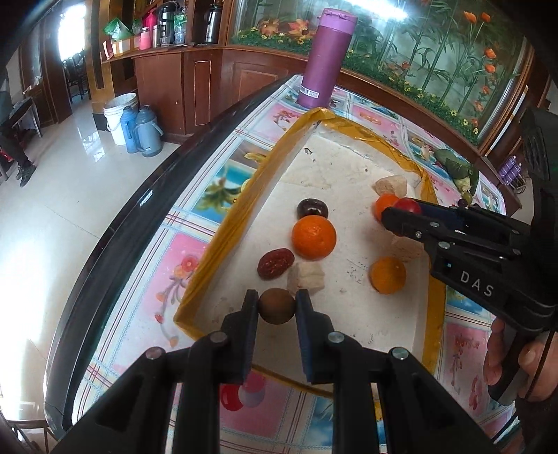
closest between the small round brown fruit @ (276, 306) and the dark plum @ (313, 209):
The small round brown fruit
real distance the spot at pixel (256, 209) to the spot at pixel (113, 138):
73 in
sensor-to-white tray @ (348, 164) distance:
10 in
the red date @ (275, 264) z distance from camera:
6 in
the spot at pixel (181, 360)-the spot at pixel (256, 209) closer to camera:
The spot at pixel (181, 360)
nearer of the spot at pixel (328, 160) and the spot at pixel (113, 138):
The spot at pixel (328, 160)
